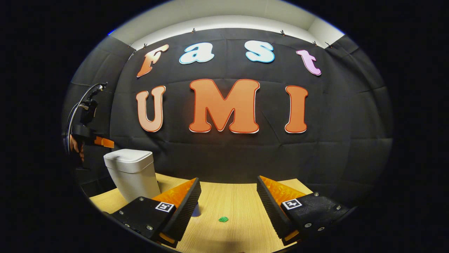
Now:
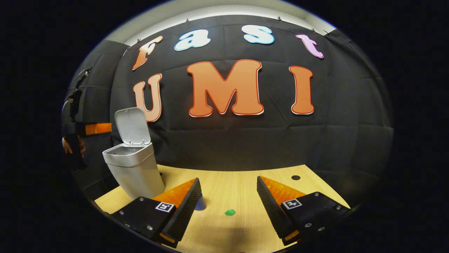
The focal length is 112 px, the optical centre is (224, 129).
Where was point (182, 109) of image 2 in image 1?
[182, 123]
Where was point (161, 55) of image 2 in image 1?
[166, 66]
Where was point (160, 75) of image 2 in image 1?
[163, 87]
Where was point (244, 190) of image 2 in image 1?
[237, 200]
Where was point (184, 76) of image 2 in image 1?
[187, 91]
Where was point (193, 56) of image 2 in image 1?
[197, 71]
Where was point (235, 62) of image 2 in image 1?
[236, 81]
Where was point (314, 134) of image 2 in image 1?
[306, 150]
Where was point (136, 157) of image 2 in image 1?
[137, 165]
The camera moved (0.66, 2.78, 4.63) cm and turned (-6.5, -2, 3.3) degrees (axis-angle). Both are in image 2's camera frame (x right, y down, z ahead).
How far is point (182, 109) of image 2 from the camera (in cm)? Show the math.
Same point in image 1: (182, 123)
Lens distortion: small
With the camera's turn undone = (182, 123) rotated by (6.5, 2, -3.3) degrees = (185, 113)
Disparity in y = 113 − 109 = 4 px, too small to triangulate
Estimated depth ≈ 58.9 cm
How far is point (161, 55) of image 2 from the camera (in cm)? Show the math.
Same point in image 1: (166, 66)
Lens distortion: too large to triangulate
Estimated depth ≈ 51.0 cm
